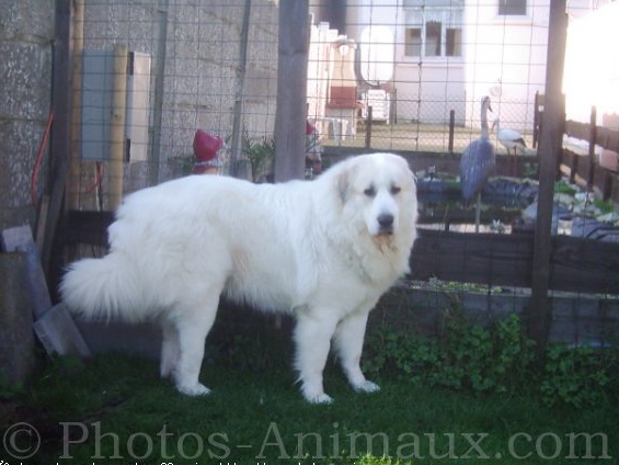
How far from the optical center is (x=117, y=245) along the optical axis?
488 cm

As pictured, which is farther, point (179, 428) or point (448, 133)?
point (448, 133)

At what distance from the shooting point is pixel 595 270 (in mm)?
5198

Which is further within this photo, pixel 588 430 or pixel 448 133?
pixel 448 133

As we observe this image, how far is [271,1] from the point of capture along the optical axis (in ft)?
37.5

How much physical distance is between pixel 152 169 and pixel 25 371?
2.79m

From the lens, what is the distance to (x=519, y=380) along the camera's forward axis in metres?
5.08

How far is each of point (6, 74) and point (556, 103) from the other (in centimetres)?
323

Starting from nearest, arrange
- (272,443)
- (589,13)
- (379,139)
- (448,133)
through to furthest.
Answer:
(272,443)
(379,139)
(448,133)
(589,13)

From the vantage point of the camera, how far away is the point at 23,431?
4087 mm

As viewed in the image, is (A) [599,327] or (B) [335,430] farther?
(A) [599,327]

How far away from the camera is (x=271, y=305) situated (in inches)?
198

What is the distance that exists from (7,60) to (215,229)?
1.56 meters

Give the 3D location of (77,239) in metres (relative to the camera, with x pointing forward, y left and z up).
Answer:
(5.64, 1.55, -0.05)

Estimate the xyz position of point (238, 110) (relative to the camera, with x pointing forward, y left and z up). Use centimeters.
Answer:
(962, 81, 139)

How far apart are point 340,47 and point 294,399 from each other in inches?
230

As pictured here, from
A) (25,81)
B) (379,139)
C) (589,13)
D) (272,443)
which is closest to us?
(272,443)

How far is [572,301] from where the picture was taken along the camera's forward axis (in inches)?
204

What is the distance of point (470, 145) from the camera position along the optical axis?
29.9 feet

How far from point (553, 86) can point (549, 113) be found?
163 mm

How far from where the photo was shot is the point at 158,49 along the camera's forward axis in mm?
7324

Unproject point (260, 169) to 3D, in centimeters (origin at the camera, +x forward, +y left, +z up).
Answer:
(772, 45, 57)

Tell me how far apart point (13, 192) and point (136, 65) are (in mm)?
1243
